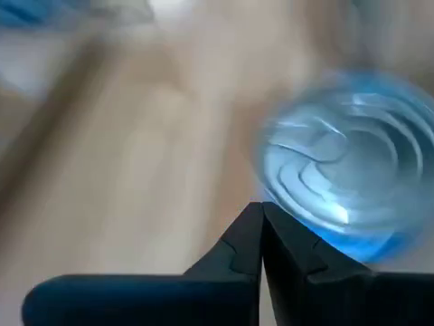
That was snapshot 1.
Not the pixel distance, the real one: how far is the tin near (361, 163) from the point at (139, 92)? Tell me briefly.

Roughly 16.7 centimeters.

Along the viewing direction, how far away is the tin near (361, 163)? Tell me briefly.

Maybe 14.6 centimeters.

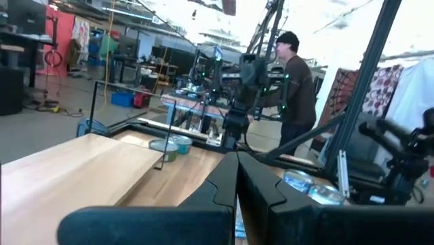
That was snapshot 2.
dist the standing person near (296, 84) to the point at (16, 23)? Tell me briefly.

About 403.4 centimeters apart.

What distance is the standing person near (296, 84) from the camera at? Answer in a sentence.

Its depth is about 173.8 centimeters.

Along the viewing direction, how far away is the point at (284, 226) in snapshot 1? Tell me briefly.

8.2 centimeters.

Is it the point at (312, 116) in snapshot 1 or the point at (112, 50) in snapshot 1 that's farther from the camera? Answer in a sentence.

It's the point at (112, 50) in snapshot 1.

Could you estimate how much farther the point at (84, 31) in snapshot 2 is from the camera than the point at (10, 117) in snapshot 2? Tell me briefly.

Roughly 163.8 centimeters.

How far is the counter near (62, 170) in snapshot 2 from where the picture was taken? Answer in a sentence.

It's 36.6 centimeters away.

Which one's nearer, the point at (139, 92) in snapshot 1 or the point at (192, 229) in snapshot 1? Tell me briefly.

The point at (192, 229) in snapshot 1, it seems.

